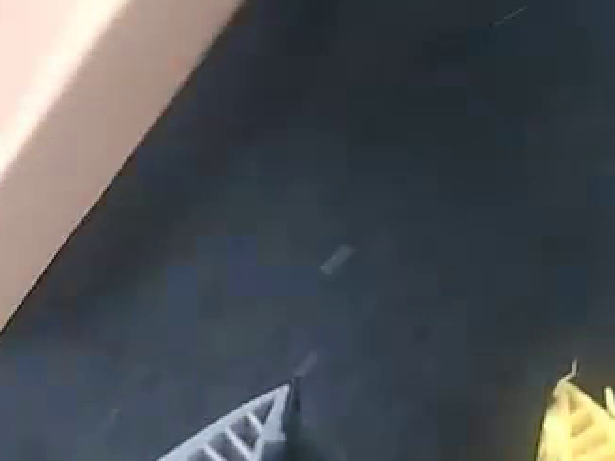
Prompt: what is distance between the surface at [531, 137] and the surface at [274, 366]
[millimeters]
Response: Somewhere around 97 mm.

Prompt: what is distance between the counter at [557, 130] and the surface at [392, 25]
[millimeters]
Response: Somewhere around 55 mm.

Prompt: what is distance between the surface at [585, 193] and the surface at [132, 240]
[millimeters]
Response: Somewhere around 131 mm.

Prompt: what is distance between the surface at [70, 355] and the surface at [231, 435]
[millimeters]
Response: Somewhere around 153 mm.

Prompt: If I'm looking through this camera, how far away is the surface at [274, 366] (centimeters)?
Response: Somewhere near 24.4 cm.

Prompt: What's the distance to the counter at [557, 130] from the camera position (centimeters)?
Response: Maybe 23.1 cm.

